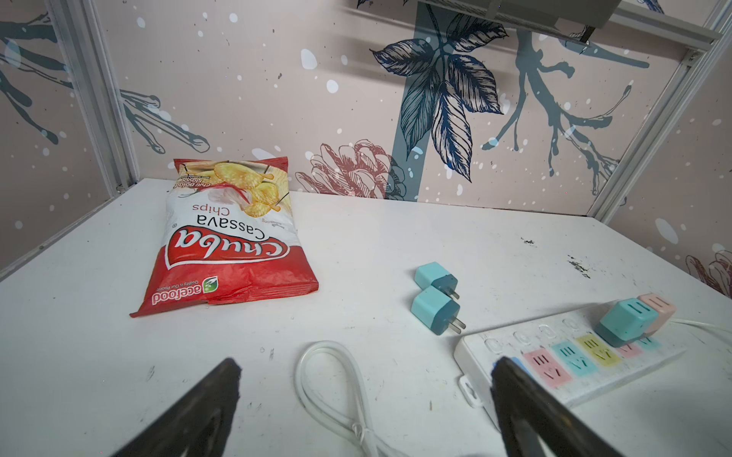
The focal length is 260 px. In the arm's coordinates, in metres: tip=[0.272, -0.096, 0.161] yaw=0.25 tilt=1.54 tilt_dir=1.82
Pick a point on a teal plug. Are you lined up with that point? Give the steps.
Teal plug: at (435, 310)
Spot straight below the gripper: below the image
Gap right in the image ~ 0.109 m
Gap up in the image ~ 0.161 m
Image right, in the arm's axes = (cos(yaw), sin(yaw)) = (cos(0.25), sin(0.25)) = (0.969, 0.247)
Image up, in the arm's axes = (-sin(yaw), cos(yaw)) = (-0.247, 0.969)
Move = gap right * image right + gap up * image up = 0.109 * (0.969, 0.247) + 0.161 * (-0.247, 0.969) = (0.066, 0.183) m
New position = tip + move = (0.272, -0.096) + (0.066, 0.183) = (0.338, 0.087) m
Length of the move = sqrt(0.066**2 + 0.183**2) = 0.195 m
Lined up (within 0.02 m)? 0.195 >= 0.02, so no
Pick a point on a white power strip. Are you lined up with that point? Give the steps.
White power strip: at (570, 360)
Spot straight below the gripper: below the image
Gap right in the image ~ 0.242 m
Gap up in the image ~ 0.113 m
Image right, in the arm's axes = (cos(yaw), sin(yaw)) = (cos(0.25), sin(0.25)) = (0.969, 0.247)
Image up, in the arm's axes = (-sin(yaw), cos(yaw)) = (-0.247, 0.969)
Move = gap right * image right + gap up * image up = 0.242 * (0.969, 0.247) + 0.113 * (-0.247, 0.969) = (0.207, 0.169) m
New position = tip + move = (0.272, -0.096) + (0.207, 0.169) = (0.479, 0.073) m
Length of the move = sqrt(0.207**2 + 0.169**2) = 0.267 m
Lined up (within 0.02 m)? 0.267 >= 0.02, so no
